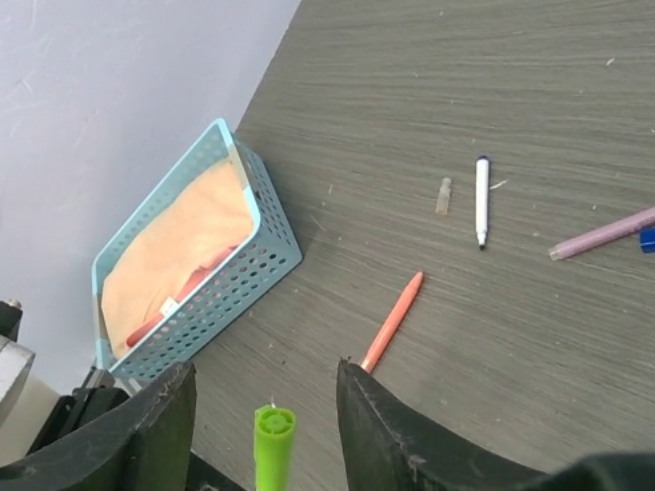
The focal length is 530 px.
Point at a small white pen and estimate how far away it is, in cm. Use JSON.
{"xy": [482, 167], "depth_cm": 44.5}
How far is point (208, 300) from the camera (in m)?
0.575
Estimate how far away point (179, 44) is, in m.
0.726
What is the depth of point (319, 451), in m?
0.482
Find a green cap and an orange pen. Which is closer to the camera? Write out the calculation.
Green cap: at (274, 423), depth: about 15.6 cm
Orange pen: at (411, 290), depth: about 45.5 cm
Depths: 15.6 < 45.5
Closer: green cap
